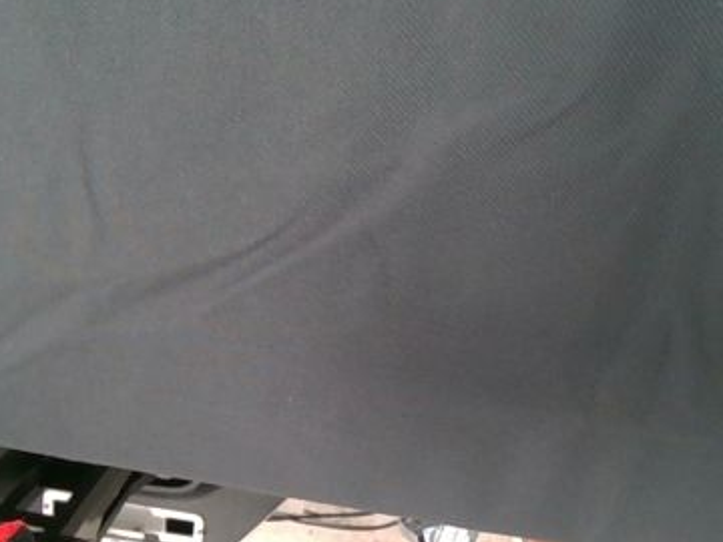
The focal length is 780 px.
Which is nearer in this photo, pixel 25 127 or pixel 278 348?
pixel 25 127

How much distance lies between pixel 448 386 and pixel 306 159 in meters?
0.078

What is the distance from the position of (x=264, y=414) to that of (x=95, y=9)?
0.118m

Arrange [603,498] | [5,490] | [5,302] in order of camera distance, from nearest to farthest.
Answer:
[5,302] < [603,498] < [5,490]

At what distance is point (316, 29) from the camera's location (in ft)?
0.612

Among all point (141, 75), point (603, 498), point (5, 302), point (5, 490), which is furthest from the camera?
point (5, 490)

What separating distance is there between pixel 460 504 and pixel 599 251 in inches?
3.67

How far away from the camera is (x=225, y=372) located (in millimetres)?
226

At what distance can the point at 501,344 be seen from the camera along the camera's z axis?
0.220 meters

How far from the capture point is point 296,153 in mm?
199

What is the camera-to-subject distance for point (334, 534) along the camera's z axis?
1389 mm

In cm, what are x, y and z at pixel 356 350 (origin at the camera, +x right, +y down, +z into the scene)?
(-0.2, 2.3, 22.2)

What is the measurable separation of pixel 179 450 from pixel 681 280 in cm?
15.6

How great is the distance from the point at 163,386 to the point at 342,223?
75mm

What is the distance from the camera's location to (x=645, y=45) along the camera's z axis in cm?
18.5

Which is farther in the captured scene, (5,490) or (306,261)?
(5,490)

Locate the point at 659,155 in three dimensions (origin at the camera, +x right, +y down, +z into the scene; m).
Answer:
(0.073, -0.028, 0.196)

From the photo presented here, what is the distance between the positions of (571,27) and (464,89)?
27 millimetres

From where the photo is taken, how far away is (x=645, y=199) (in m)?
0.201

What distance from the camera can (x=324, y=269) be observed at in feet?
0.696

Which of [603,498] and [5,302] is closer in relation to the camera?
[5,302]

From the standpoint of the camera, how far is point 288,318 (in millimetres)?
218

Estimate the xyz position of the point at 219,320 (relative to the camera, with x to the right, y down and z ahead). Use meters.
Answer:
(-0.040, 0.014, 0.219)
